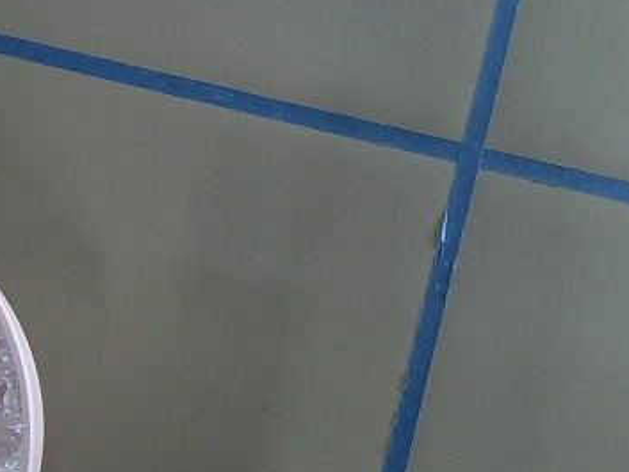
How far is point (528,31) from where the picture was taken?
16.2 inches
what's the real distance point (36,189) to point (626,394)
11.4 inches
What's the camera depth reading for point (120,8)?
16.1 inches
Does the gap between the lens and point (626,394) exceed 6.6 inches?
yes
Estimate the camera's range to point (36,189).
15.4 inches
